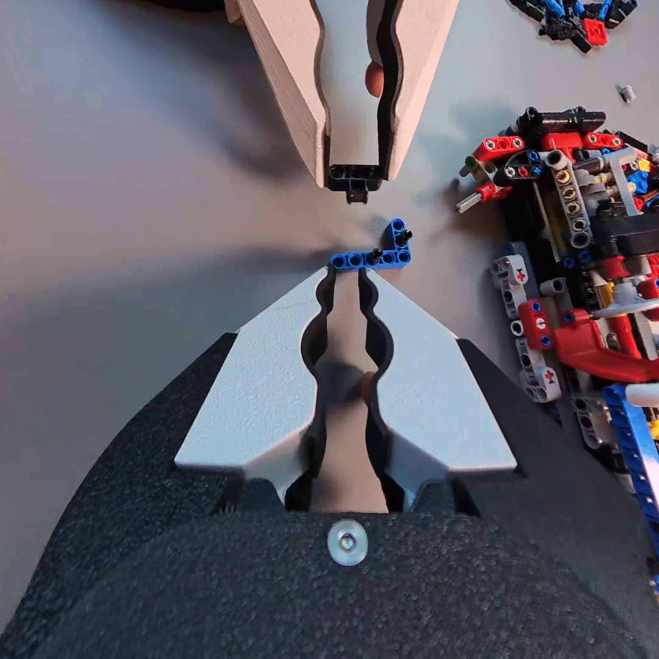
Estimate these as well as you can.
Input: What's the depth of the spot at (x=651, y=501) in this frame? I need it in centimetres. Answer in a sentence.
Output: The camera is separated from the spot at (x=651, y=501) by 12.6 cm.
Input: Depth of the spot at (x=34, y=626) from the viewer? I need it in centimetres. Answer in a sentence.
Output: Along the camera's viewing axis, the spot at (x=34, y=626) is 5.1 cm out.
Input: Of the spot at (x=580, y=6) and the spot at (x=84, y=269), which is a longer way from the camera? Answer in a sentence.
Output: Comparing how far the spot at (x=580, y=6) and the spot at (x=84, y=269) are from the camera, the farther is the spot at (x=580, y=6).
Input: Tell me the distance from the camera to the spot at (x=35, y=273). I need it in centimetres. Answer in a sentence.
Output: Along the camera's viewing axis, the spot at (x=35, y=273) is 13.8 cm out.
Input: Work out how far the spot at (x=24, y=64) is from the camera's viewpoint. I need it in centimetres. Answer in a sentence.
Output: The camera sees the spot at (x=24, y=64) at a depth of 14.6 cm.
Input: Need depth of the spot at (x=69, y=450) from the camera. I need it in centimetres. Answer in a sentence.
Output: Judging by eye, the spot at (x=69, y=450) is 13.4 cm from the camera.
